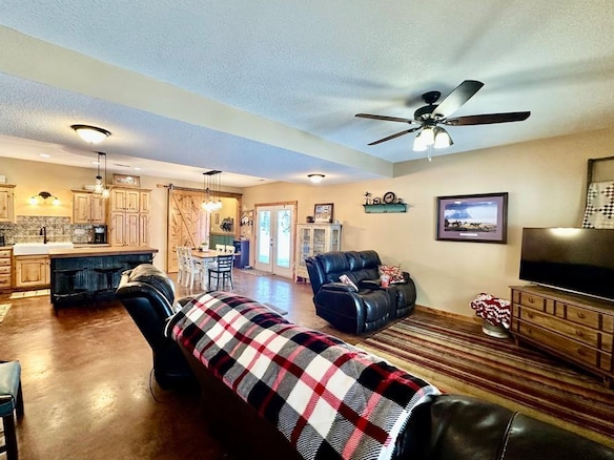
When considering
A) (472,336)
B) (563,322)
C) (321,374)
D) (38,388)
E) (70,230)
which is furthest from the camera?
(70,230)

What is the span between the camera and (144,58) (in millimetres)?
2054

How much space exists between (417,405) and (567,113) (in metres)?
3.81

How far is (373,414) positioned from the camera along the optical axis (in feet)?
2.73

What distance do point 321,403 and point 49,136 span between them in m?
4.01

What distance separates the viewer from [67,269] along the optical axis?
460cm

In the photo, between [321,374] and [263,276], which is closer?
[321,374]

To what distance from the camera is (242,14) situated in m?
1.65

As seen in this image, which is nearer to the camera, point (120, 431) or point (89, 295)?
point (120, 431)

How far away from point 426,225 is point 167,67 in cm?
461

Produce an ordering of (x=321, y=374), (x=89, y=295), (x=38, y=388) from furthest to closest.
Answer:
(x=89, y=295), (x=38, y=388), (x=321, y=374)

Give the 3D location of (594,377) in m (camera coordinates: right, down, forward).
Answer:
(2.97, 1.53, 2.90)

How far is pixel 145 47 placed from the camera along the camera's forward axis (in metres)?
1.93

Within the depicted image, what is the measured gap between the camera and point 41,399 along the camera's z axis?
218 centimetres

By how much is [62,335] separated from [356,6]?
4.76 metres

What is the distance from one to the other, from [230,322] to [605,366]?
359 cm

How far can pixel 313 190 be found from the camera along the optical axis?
7230 mm

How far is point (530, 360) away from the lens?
325 centimetres

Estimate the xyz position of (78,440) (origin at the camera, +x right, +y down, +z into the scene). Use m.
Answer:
(-1.61, 1.48, 1.81)

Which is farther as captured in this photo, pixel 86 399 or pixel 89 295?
pixel 89 295

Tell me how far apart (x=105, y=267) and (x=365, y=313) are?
4817 millimetres

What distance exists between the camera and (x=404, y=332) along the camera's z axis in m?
4.00

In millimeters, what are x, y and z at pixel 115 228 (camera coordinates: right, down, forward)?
(-4722, -36, 6434)
